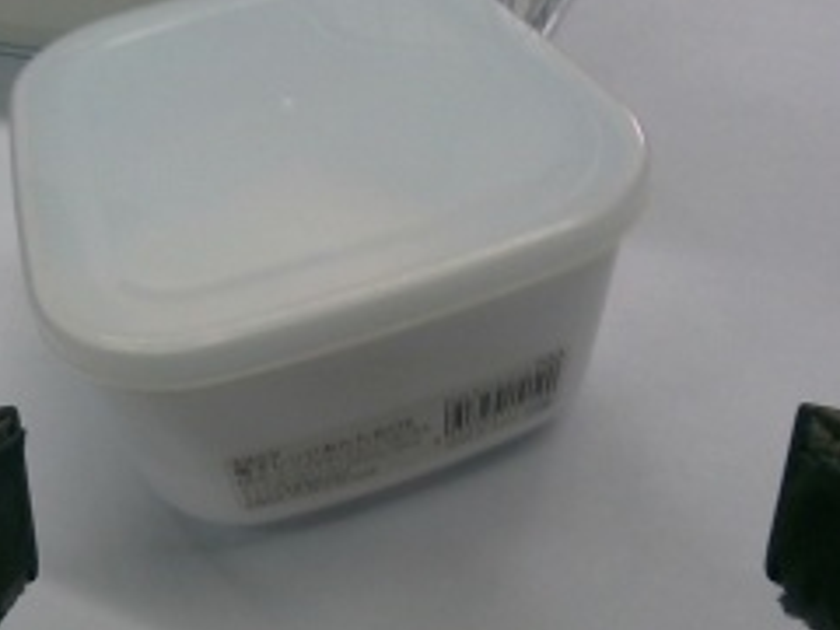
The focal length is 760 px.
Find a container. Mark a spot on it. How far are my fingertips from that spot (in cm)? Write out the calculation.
Where the fingertips would meet: at (391, 432), depth: about 11.2 cm
Container: at (330, 169), depth: about 14.0 cm
Ahead = object depth - fingertip depth = 14.0 - 11.2 = 2.8 cm
Right of the fingertips: about -0.9 cm
Down from the fingertips: about -4.7 cm
Total distance = sqrt(ahead^2 + right^2 + down^2) = sqrt(2.8^2 + (-0.9)^2 + (-4.7)^2) = 5.5 cm
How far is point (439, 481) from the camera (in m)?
0.171
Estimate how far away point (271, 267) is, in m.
0.126
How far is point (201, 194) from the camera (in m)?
0.140
